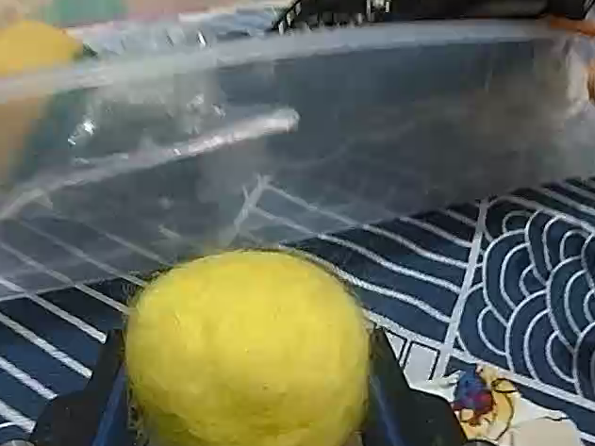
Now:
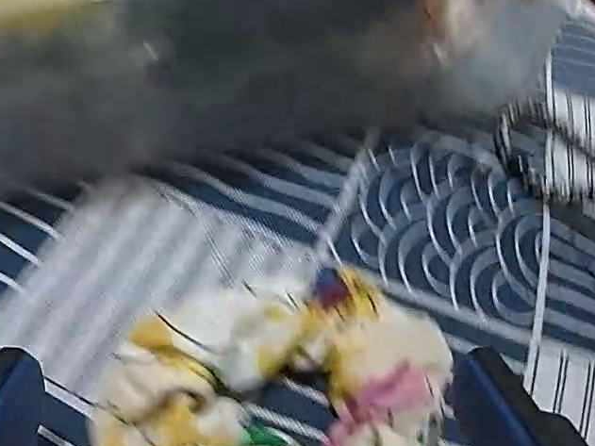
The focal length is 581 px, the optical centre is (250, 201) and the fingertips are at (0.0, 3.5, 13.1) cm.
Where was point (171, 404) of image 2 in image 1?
out of view
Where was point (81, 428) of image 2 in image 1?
out of view
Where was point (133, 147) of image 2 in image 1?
[234, 225]
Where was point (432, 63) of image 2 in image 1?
[546, 136]
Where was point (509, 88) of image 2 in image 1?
out of view
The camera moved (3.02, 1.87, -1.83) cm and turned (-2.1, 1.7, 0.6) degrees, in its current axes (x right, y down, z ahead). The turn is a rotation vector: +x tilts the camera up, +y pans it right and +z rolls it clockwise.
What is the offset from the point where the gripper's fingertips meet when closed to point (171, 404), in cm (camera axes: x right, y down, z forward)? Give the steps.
Match in image 1: out of view, so can't triangulate
Depth by eye ≈ 12.4 cm
Right of the camera ≈ -1.8 cm
Down from the camera ≈ 4.6 cm
From the fingertips = (right, down, depth) - fingertips = (-1.8, 4.6, 12.4) - (0.0, 3.5, 13.1) = (-1.8, 1.1, -0.7) cm
Is that point where the fingertips would close? yes
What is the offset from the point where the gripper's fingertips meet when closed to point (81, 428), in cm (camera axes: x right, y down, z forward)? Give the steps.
Match in image 1: out of view, so can't triangulate
Depth by eye ≈ 13.4 cm
Right of the camera ≈ -4.3 cm
Down from the camera ≈ 5.7 cm
From the fingertips = (right, down, depth) - fingertips = (-4.3, 5.7, 13.4) - (0.0, 3.5, 13.1) = (-4.3, 2.2, 0.3) cm
Is that point where the fingertips would close? no
